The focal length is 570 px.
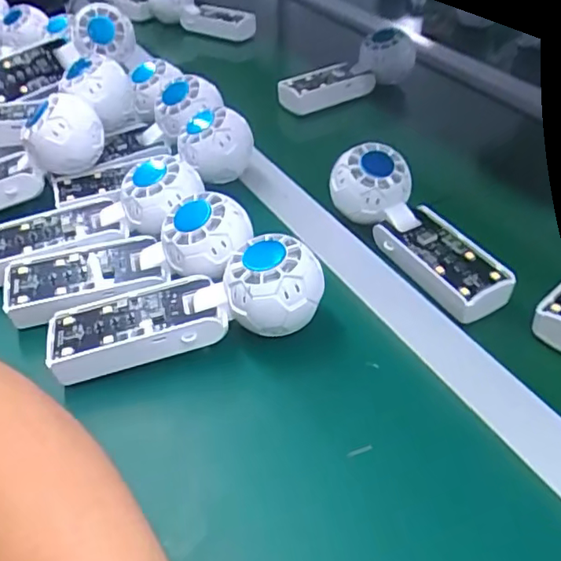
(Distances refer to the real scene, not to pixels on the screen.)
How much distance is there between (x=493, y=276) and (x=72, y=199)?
12.80 inches

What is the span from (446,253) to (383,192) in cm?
6.9

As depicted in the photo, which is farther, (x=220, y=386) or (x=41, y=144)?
(x=41, y=144)

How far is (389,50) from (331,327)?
40.3cm

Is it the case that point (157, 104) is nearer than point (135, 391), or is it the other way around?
point (135, 391)

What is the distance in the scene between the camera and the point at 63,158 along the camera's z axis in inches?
18.03

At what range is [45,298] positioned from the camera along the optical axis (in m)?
0.38

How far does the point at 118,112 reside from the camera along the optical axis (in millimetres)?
519

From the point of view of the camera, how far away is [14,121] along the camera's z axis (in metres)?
0.50

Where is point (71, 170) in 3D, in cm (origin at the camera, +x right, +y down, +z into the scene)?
(-17.1, -9.0, 47.2)

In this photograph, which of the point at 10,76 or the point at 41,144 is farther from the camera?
the point at 10,76

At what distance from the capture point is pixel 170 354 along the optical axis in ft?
1.17

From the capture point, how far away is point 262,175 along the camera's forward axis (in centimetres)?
53.6

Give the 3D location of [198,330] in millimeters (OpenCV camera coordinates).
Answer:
(-50, 30, 350)

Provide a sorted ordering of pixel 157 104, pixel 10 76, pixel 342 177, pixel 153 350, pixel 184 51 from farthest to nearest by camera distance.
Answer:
pixel 184 51 → pixel 10 76 → pixel 157 104 → pixel 342 177 → pixel 153 350

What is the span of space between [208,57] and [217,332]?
0.61 metres

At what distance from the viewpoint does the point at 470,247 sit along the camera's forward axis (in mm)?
420

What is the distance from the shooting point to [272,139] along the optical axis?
68.6cm

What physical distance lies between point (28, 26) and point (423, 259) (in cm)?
56.6

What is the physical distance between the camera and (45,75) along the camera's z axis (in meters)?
0.58

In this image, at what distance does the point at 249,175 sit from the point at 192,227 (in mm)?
147

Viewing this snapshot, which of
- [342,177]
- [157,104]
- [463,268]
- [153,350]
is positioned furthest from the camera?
[157,104]

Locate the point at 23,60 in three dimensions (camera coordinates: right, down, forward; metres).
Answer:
(-0.260, -0.222, 0.581)
